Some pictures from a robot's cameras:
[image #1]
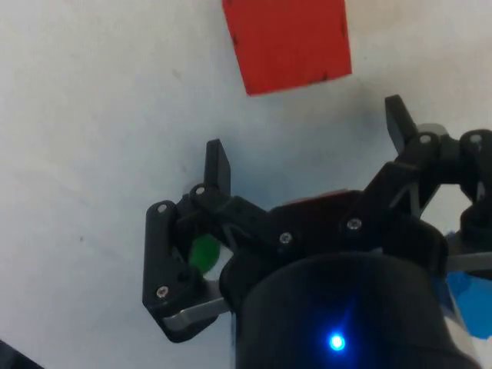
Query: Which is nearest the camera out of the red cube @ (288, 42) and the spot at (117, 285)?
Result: the red cube @ (288, 42)
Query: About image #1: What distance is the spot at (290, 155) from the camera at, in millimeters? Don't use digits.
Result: two hundred ninety-nine millimetres
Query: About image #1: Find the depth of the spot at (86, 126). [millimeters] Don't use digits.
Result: two hundred ninety-six millimetres
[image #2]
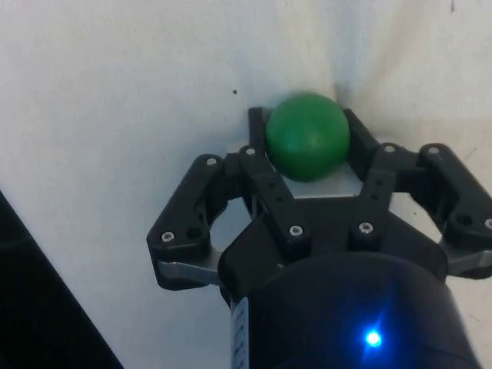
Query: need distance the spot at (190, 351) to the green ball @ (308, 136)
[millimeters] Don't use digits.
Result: two hundred fifty-nine millimetres
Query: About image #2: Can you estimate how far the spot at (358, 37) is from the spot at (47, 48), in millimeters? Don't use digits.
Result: one hundred sixty millimetres
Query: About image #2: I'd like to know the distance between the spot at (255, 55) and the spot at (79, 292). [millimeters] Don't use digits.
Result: two hundred forty-four millimetres
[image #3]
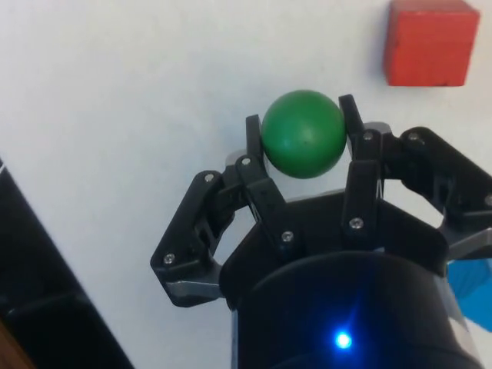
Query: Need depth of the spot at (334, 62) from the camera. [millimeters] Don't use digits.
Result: three hundred sixty-five millimetres
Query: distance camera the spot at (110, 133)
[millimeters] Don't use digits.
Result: four hundred thirty-one millimetres
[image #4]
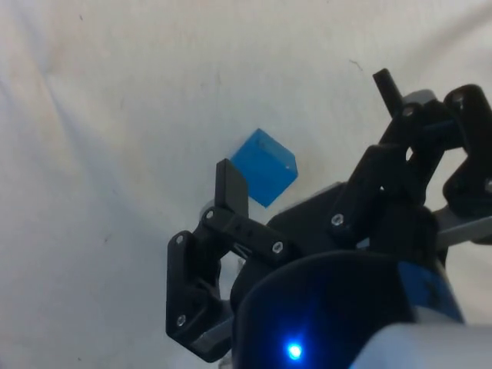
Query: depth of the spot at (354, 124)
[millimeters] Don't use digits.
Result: four hundred seventy-one millimetres
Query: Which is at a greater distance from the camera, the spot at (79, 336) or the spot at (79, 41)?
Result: the spot at (79, 336)
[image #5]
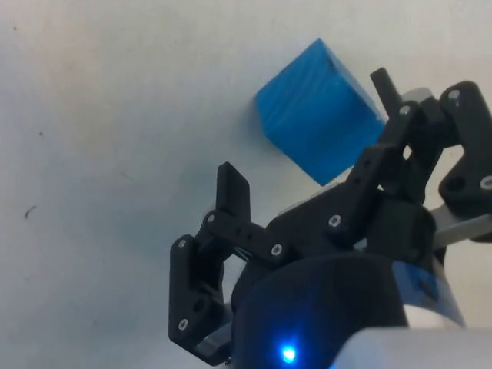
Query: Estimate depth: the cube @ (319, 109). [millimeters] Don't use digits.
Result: two hundred thirty-six millimetres
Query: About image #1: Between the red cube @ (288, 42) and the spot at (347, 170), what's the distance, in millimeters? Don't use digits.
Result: one hundred twenty-three millimetres
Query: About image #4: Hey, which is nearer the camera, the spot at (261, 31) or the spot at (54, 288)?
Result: the spot at (261, 31)
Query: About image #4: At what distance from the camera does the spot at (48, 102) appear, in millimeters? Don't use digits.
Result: four hundred sixty-three millimetres
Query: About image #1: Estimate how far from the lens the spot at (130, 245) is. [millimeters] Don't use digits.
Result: three hundred sixty-five millimetres
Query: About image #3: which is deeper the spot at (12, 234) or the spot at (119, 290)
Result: the spot at (12, 234)
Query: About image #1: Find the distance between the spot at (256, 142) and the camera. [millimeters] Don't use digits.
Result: two hundred ninety-four millimetres
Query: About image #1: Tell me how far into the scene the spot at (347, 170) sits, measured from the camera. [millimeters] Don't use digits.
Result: three hundred four millimetres
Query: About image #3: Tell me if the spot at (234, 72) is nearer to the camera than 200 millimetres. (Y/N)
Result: N
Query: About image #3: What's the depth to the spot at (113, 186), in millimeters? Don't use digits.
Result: four hundred sixty-two millimetres
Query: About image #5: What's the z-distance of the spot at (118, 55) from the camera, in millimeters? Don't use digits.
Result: two hundred fifty-eight millimetres
